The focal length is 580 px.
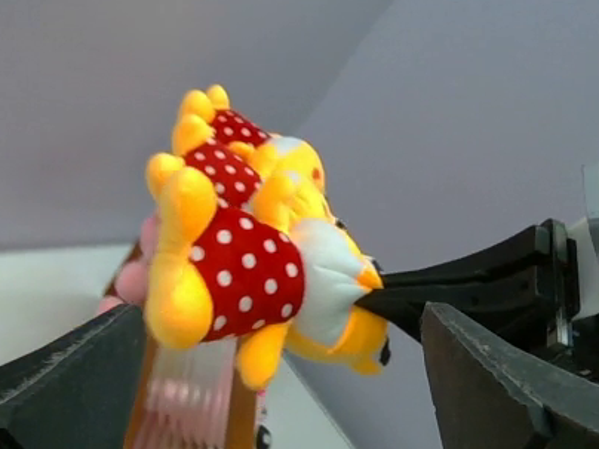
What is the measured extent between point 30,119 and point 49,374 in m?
0.64

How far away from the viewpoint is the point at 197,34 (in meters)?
0.72

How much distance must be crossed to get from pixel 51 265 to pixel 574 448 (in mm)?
843

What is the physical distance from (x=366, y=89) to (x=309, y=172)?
1.218 ft

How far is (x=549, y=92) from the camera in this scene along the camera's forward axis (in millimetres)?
791

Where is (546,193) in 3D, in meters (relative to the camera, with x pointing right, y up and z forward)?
(0.340, 0.042, 0.794)

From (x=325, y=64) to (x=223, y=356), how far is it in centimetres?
60.3

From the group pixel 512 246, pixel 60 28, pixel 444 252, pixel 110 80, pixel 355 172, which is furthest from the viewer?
pixel 355 172

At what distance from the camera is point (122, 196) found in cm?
86.1

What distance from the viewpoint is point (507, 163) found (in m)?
0.82

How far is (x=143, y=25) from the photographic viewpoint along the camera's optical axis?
0.66 metres

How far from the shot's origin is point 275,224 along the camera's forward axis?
0.36 m

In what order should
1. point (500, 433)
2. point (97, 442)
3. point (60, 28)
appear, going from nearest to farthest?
point (500, 433), point (97, 442), point (60, 28)

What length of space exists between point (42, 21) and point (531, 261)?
0.52m

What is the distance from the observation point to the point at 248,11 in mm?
749

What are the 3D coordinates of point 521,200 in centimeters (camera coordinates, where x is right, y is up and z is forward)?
(31.2, 3.3, 81.4)

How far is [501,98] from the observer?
0.83 meters

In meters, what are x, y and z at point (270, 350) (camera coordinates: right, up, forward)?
(-0.017, -0.074, 0.339)

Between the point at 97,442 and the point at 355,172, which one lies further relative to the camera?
the point at 355,172

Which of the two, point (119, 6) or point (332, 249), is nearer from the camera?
point (332, 249)

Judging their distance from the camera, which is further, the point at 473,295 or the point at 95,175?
the point at 95,175

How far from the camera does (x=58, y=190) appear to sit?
77.0cm

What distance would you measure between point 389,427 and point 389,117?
50.0cm
